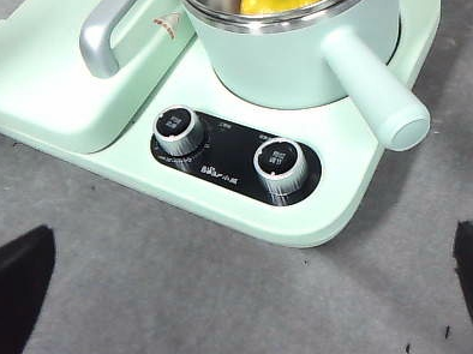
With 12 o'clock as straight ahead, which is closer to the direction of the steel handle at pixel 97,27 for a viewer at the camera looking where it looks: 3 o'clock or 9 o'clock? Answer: 9 o'clock
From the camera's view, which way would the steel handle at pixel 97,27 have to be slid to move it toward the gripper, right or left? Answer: right
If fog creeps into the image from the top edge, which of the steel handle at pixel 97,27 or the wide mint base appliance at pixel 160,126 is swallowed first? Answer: the steel handle
